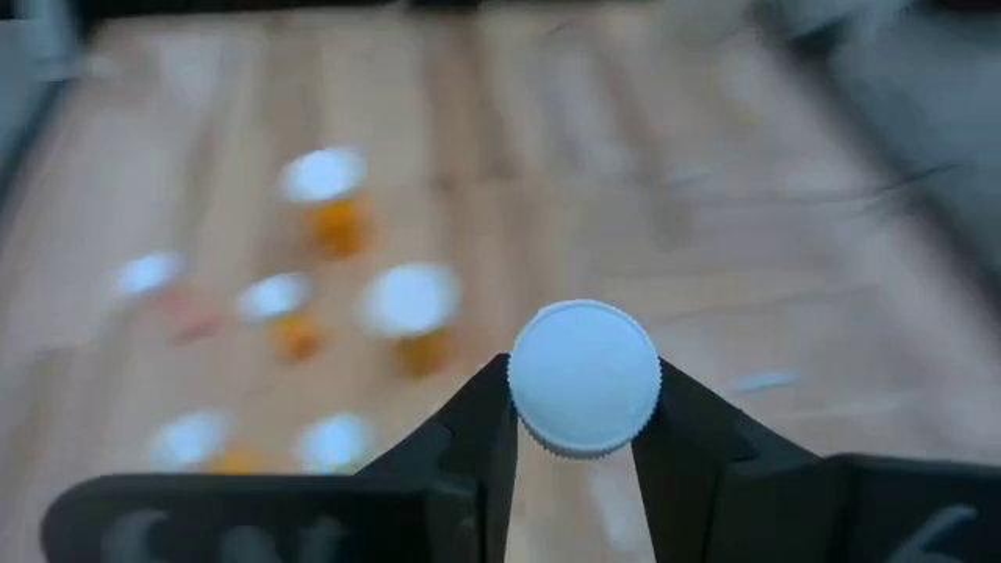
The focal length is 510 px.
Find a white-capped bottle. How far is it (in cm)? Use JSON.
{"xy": [584, 377], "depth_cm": 8.1}
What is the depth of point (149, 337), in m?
0.327
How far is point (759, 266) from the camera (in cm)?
39.2
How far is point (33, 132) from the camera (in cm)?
41.8
